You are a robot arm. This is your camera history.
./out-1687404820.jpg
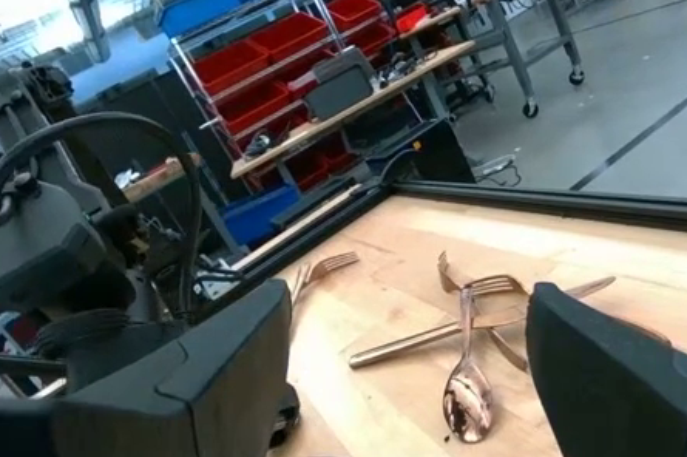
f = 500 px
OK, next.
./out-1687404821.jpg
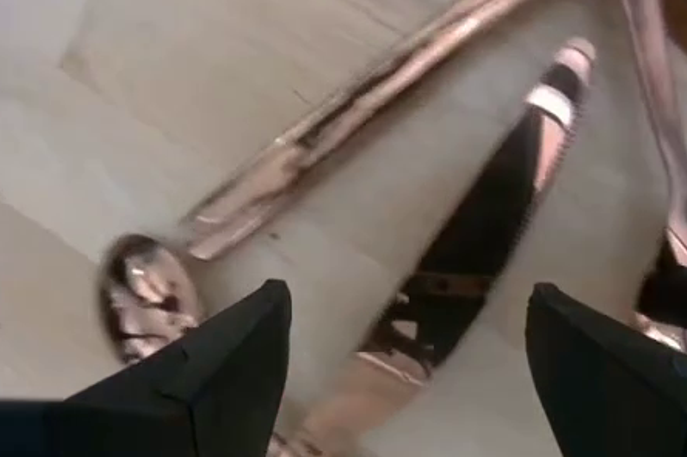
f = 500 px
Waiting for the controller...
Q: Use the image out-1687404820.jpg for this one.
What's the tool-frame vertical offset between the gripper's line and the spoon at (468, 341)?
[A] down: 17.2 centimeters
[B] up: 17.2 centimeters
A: A
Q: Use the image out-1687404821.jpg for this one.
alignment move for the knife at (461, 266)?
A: right: 1.3 centimeters, then up: 0.2 centimeters
